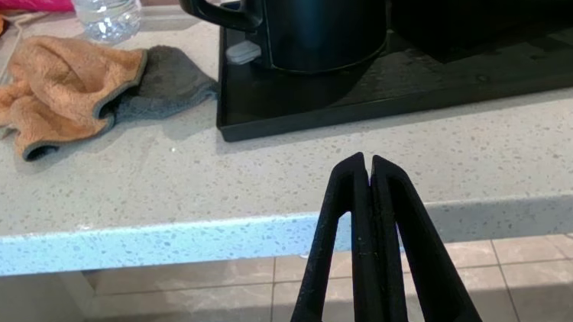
<question>Which one is closer up, the spot at pixel (570, 122) or the spot at pixel (196, 304)?</question>
<answer>spot at pixel (570, 122)</answer>
<question>Which of the spot at pixel (124, 146) or the spot at pixel (21, 285) is the shorter distance from the camera?</question>
<answer>spot at pixel (124, 146)</answer>
<question>Could you check which is nearer to the camera, the spot at pixel (96, 207) or the spot at pixel (116, 65)?</question>
<answer>spot at pixel (96, 207)</answer>
<question>What distance separates the spot at pixel (186, 98) from the camera in cm? A rough figure will do.</question>
<answer>46</answer>
<question>Taking depth into account, what's the distance between the spot at pixel (570, 122) and the spot at pixel (196, 304) in cm? A rough figure will do.</question>
<answer>121</answer>
